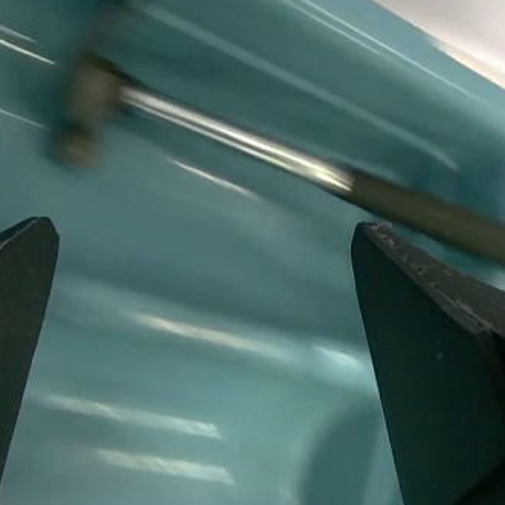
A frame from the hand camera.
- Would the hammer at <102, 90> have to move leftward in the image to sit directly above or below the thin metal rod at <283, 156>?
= no
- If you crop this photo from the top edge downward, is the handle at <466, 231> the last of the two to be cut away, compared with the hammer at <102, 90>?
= yes
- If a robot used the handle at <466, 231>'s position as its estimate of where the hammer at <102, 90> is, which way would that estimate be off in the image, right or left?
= right
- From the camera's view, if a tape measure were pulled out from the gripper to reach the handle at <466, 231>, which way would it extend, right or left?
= right
